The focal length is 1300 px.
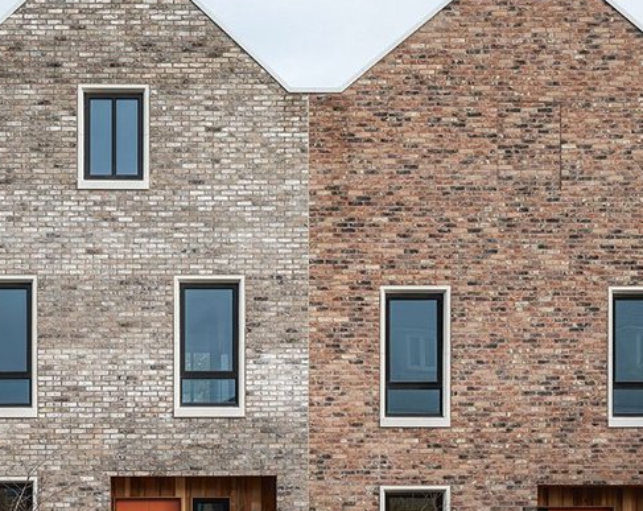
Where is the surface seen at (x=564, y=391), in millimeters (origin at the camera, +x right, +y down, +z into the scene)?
(3771, 2114, 20313)

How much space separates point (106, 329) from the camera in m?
19.9

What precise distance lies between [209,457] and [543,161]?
22.8 feet

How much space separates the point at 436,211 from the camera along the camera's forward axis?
2044 centimetres

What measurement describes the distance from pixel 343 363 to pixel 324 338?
0.49 m

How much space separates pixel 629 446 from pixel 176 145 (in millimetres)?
8430

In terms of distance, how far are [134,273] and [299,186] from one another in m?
2.89

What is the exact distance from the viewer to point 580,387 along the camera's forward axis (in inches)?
801

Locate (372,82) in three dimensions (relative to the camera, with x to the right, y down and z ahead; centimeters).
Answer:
(80, -270, 2058)

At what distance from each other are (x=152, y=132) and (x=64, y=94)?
4.88 ft

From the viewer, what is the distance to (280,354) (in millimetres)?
20019

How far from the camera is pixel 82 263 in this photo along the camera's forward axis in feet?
65.6

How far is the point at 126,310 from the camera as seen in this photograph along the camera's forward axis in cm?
1994

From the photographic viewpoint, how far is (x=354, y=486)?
19901mm

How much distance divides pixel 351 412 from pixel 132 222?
4.48 metres

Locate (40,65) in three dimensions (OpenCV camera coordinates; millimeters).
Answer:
(-4358, -2945, 20226)

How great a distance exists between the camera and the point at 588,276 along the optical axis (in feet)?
67.2

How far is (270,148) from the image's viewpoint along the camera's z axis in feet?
66.8
